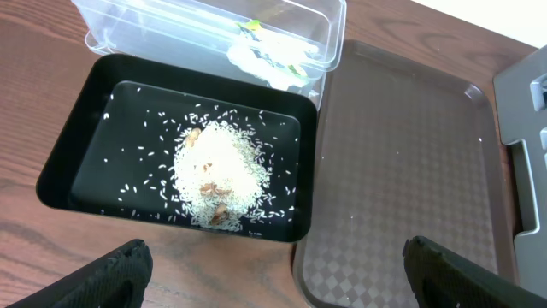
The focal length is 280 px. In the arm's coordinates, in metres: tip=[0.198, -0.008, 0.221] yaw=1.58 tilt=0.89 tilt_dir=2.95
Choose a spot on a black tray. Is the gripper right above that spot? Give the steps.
Black tray: at (138, 88)
Going straight down, the gripper lands at: (223, 267)
Offset right in the picture ~ -0.126 m
Offset up in the picture ~ 0.213 m
Picture right, in the arm's axes = (cos(yaw), sin(yaw)) = (cos(1.58), sin(1.58)) = (-0.009, 1.000)
Picture up, in the arm's axes = (-sin(yaw), cos(yaw)) = (-1.000, -0.009)
Move = offset right * picture right + offset up * picture up = -0.126 * (-0.009, 1.000) + 0.213 * (-1.000, -0.009) = (-0.212, -0.128) m
Goal = tip + move = (0.198, -0.008) + (-0.212, -0.128) = (-0.014, -0.136) m
Length of the move = sqrt((-0.212)**2 + (-0.128)**2) = 0.248 m
Lined up (within 0.02 m)? 0.248 >= 0.02, so no
